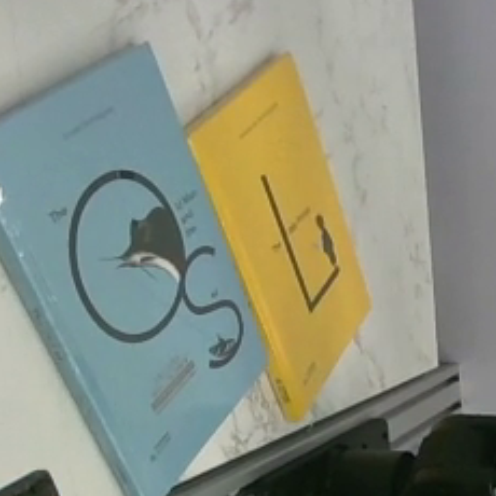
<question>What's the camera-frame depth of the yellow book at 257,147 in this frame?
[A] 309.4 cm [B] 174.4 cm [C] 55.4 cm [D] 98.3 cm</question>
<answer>C</answer>
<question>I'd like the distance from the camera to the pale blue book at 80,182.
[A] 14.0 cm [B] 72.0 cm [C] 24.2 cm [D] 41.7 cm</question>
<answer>D</answer>
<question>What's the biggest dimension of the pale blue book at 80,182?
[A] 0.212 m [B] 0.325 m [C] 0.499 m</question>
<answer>A</answer>
